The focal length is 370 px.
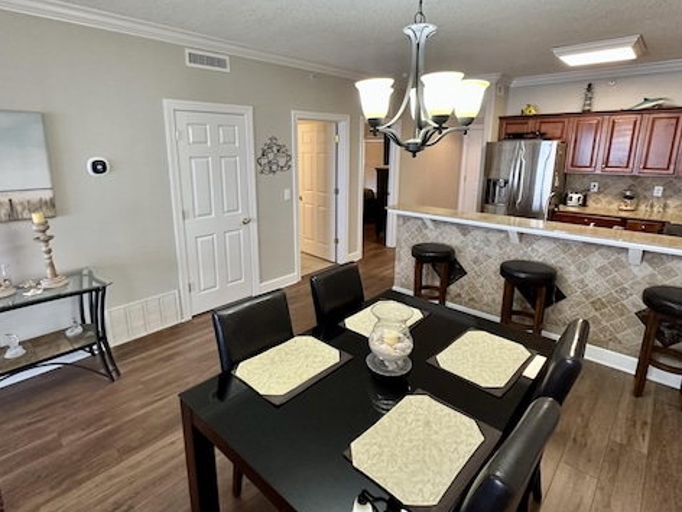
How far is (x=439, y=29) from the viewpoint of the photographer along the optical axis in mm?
2958

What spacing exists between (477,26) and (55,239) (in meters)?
3.63

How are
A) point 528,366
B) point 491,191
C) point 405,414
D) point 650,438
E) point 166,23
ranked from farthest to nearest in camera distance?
point 491,191, point 166,23, point 650,438, point 528,366, point 405,414

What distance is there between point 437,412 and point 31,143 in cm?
291

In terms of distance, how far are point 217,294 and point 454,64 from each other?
3667 mm

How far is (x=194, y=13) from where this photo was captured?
2.46 m

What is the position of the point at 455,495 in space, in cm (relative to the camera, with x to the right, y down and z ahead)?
(29, 62, 103)

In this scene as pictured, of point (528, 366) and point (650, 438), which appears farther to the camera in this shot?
point (650, 438)

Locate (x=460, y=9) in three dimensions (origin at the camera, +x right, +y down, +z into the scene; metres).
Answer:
(0.84, -1.75, 2.53)

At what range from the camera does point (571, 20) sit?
9.17 feet

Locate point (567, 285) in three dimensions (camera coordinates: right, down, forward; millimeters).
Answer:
(1796, 221, 3069)

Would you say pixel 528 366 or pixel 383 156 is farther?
pixel 383 156

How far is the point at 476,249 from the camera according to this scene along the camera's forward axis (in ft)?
11.5

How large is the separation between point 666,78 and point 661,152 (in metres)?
0.88

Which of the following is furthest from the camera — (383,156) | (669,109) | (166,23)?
(383,156)

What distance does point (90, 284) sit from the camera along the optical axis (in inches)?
98.0

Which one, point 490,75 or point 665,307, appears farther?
point 490,75

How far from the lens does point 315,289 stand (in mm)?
2034

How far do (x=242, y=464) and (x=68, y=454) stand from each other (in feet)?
5.07

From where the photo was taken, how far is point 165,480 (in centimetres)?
188

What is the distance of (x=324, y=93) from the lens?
4191 millimetres

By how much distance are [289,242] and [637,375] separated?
3236mm

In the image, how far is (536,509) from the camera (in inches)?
71.6
